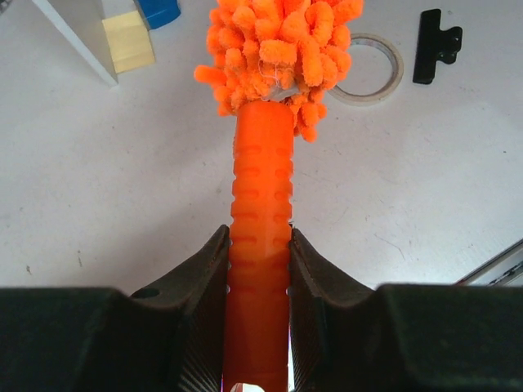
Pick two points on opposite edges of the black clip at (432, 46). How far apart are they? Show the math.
Actual size ≈ 4.4 cm
Endpoints: (418, 45), (459, 50)
Apparent size = √((459 − 418)² + (50 − 45)²) = 41 px
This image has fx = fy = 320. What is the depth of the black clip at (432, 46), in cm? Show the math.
Distance = focal length × actual size ÷ apparent size = 320 × 4.4 ÷ 41 = 34.3 cm
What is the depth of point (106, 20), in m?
0.401
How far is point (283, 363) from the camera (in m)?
0.122
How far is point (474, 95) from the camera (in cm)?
35.4
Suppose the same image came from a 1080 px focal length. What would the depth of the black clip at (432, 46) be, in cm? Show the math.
Distance = focal length × actual size ÷ apparent size = 1080 × 4.4 ÷ 41 = 115.9 cm
